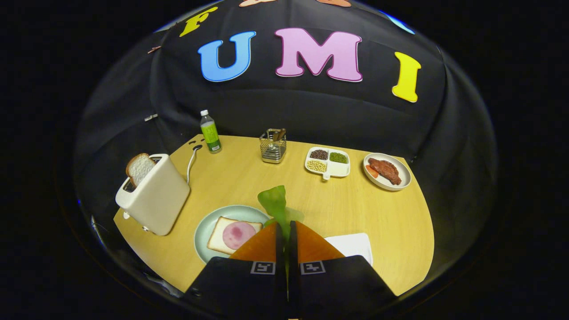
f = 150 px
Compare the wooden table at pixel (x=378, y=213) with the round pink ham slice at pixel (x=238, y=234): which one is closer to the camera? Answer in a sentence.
When the wooden table at pixel (x=378, y=213) and the round pink ham slice at pixel (x=238, y=234) are compared by distance to the camera, the closer is the round pink ham slice.
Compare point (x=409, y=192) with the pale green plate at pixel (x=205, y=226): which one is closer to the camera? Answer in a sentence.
When point (x=409, y=192) and the pale green plate at pixel (x=205, y=226) are compared by distance to the camera, the closer is the pale green plate at pixel (x=205, y=226).
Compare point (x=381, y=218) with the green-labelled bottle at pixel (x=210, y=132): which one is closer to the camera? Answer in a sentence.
When point (x=381, y=218) and the green-labelled bottle at pixel (x=210, y=132) are compared by distance to the camera, the closer is point (x=381, y=218).
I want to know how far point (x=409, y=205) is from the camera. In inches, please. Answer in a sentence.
Looking through the camera, point (x=409, y=205) is about 12.8 in away.
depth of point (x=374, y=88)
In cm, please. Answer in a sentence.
In camera coordinates, point (x=374, y=88) has a depth of 44.6 cm.
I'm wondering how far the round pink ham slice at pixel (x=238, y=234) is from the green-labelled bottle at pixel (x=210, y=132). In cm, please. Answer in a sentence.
The round pink ham slice at pixel (x=238, y=234) lies at a distance from the green-labelled bottle at pixel (x=210, y=132) of about 45.1 cm.
